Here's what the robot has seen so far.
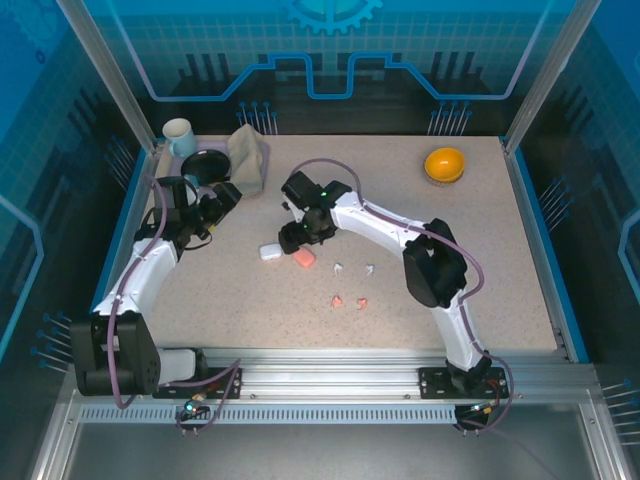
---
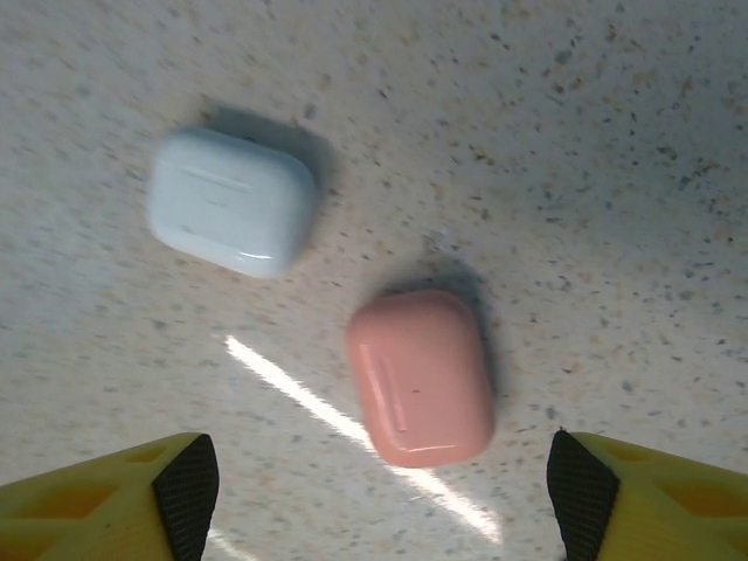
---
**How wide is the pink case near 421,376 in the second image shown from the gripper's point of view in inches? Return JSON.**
{"value_in": 1.8}

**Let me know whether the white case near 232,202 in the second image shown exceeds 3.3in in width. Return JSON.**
{"value": false}

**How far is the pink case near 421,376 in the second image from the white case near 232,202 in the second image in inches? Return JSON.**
{"value_in": 3.3}

